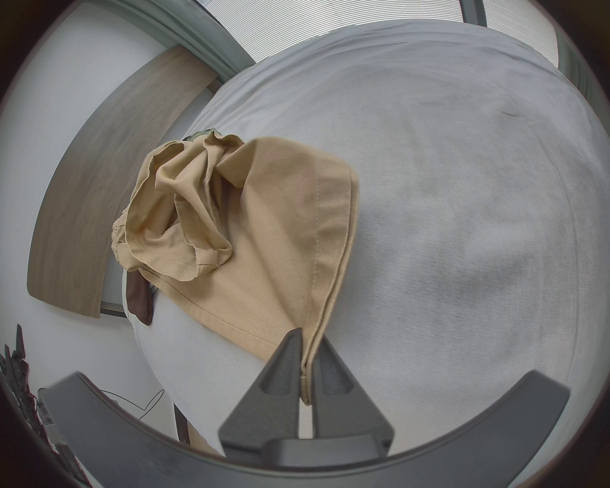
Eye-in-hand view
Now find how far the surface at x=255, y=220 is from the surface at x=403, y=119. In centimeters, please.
approx. 17.7 cm
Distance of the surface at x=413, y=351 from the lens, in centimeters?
approx. 8.0 cm
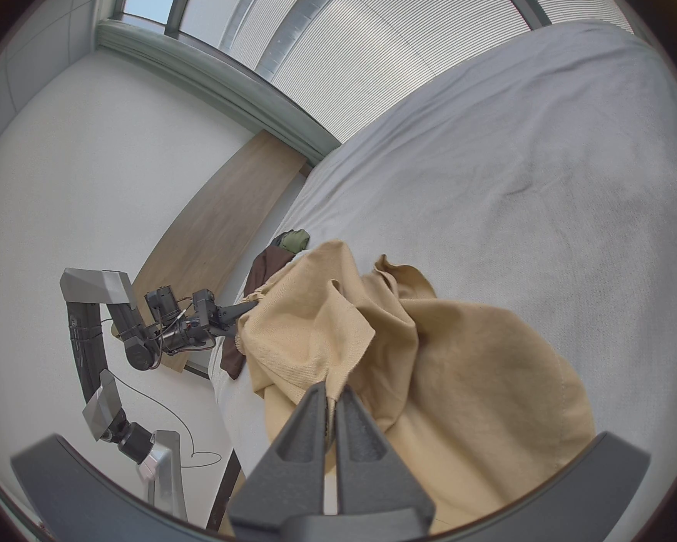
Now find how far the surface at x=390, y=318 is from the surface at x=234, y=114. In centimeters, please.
approx. 164.7 cm
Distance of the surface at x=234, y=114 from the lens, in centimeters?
approx. 107.5 cm
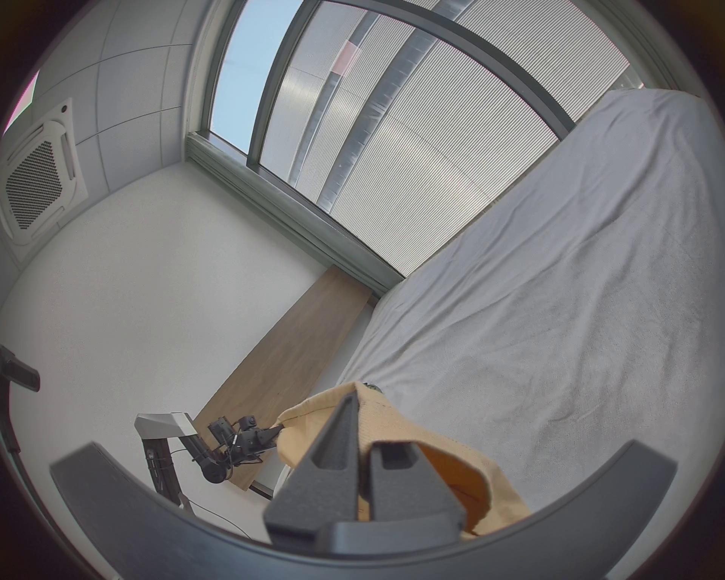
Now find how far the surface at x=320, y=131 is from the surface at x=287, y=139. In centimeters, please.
approx. 30.0 cm
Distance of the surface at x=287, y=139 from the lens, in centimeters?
approx. 117.2 cm
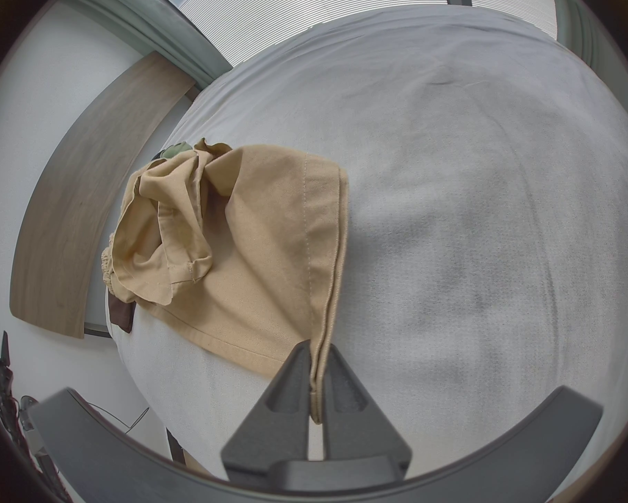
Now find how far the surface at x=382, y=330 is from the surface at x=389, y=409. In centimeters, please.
approx. 4.8 cm
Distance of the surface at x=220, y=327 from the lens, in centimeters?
approx. 13.4 cm
